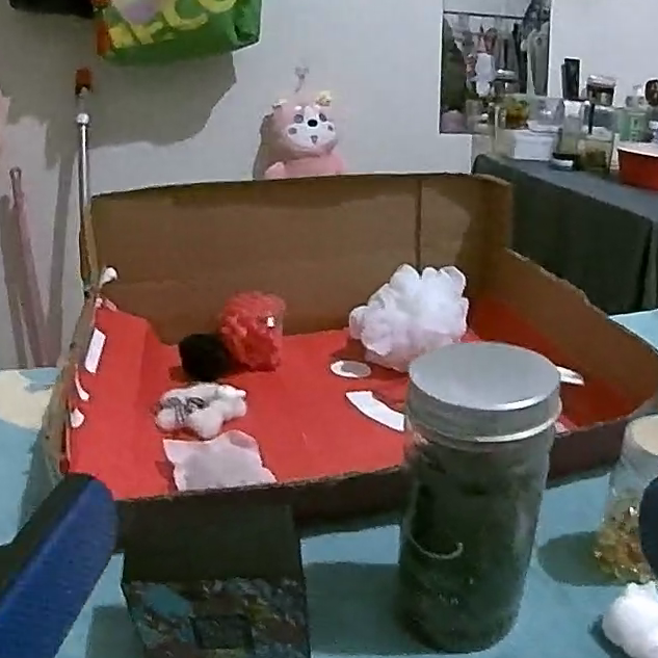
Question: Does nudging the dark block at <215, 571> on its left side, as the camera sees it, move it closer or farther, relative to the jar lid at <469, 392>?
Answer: Closer

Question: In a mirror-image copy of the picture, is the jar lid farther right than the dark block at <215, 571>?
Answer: No

